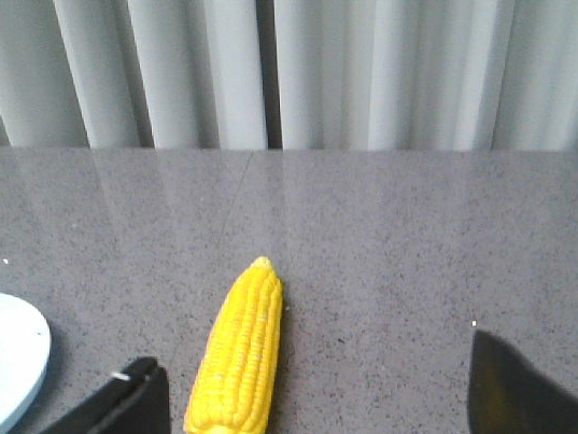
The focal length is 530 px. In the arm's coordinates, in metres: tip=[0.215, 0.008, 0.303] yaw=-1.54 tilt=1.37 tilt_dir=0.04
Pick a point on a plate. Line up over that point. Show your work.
Plate: pixel (10, 331)
Going straight down, the gripper lands: below the picture
Gap right in the picture ~ -0.248 m
Gap up in the picture ~ 0.231 m
Picture right, in the arm's axes = (cos(yaw), sin(yaw)) = (cos(-1.54), sin(-1.54)) = (0.031, -1.000)
Picture up, in the arm's axes = (-sin(yaw), cos(yaw)) = (1.000, 0.031)
Move = gap right * picture right + gap up * picture up = -0.248 * (0.031, -1.000) + 0.231 * (1.000, 0.031) = (0.223, 0.255) m
Target = tip + move = (0.215, 0.008) + (0.223, 0.255) = (0.438, 0.263) m
Distance to move = sqrt(0.223**2 + 0.255**2) = 0.339 m
Lined up before moving (within 0.02 m)? 0.339 >= 0.02, so no
